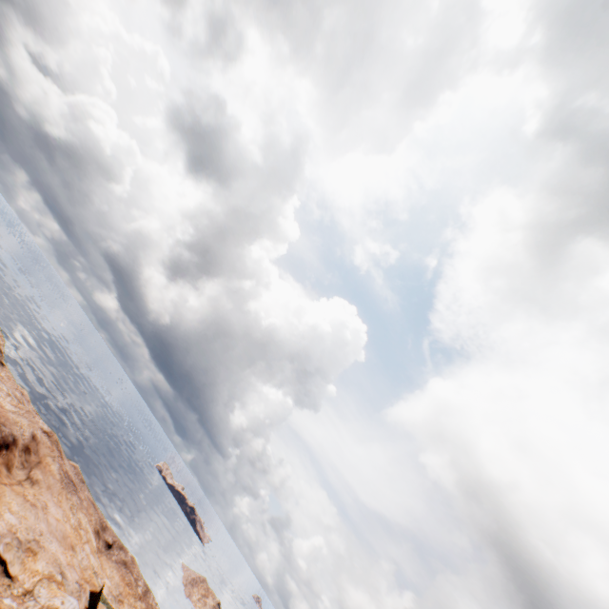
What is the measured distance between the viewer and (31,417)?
27891 millimetres

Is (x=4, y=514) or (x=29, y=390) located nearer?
(x=4, y=514)

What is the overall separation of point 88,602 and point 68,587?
209 inches

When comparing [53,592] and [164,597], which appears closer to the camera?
[53,592]

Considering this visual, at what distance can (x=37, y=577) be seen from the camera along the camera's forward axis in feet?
65.4

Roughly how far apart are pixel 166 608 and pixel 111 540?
45195 millimetres

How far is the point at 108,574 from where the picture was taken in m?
34.3

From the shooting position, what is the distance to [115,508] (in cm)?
7262

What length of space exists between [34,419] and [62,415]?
206 ft

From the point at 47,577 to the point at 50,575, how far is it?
566 millimetres

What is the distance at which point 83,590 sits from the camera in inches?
959

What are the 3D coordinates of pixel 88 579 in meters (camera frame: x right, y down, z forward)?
(-18.32, 23.31, 25.77)

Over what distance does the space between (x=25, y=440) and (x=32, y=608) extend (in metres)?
12.2

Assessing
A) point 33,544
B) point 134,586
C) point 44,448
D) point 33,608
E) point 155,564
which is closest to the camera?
point 33,608

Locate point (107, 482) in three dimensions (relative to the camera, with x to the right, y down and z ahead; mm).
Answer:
(-50294, 45447, 77562)

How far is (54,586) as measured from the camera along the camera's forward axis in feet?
68.2

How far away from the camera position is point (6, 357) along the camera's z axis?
65.8 meters

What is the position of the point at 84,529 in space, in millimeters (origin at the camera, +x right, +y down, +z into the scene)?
(-21466, 21929, 29672)

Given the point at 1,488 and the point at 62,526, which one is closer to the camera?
the point at 1,488

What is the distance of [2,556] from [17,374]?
64652 mm

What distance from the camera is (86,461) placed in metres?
72.8

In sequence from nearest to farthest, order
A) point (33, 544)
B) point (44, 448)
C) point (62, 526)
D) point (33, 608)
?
point (33, 608)
point (33, 544)
point (62, 526)
point (44, 448)

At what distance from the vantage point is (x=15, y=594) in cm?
1803
